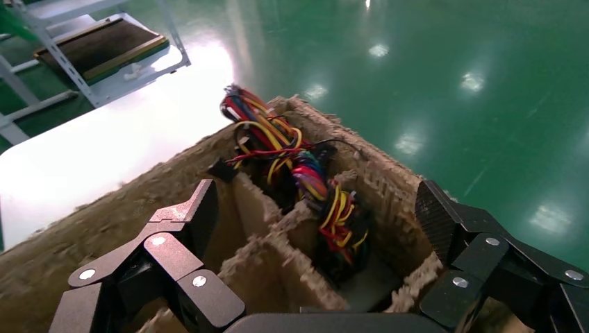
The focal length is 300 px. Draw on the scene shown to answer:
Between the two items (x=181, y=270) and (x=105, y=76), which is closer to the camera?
(x=181, y=270)

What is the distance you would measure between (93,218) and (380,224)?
235mm

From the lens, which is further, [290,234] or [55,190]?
[55,190]

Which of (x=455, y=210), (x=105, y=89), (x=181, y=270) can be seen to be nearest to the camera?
(x=181, y=270)

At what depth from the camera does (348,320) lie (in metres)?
0.066

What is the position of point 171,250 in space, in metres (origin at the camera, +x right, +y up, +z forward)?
(-0.040, -0.026, 0.095)

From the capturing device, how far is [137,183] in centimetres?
24.7

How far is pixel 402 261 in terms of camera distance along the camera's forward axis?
0.878 feet

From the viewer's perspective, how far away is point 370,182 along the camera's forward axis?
0.250 m

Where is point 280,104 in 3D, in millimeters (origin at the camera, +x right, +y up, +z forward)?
(-16, 64, 298)

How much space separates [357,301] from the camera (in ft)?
0.924

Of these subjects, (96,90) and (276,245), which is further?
(96,90)

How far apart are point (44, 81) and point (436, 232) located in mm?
2956

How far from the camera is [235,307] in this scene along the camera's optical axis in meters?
0.074

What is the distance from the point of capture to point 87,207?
0.234 meters

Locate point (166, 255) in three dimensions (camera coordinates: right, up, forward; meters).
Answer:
(-0.040, -0.027, 0.093)

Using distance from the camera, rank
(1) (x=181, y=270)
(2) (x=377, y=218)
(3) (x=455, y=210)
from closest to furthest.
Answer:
1. (1) (x=181, y=270)
2. (3) (x=455, y=210)
3. (2) (x=377, y=218)

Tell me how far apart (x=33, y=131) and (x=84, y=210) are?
224.6 centimetres

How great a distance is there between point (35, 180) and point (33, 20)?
0.814m

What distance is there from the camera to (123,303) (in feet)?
0.298

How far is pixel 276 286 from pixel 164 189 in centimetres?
12.5

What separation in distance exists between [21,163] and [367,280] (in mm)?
839

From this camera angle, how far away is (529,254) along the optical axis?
93 millimetres
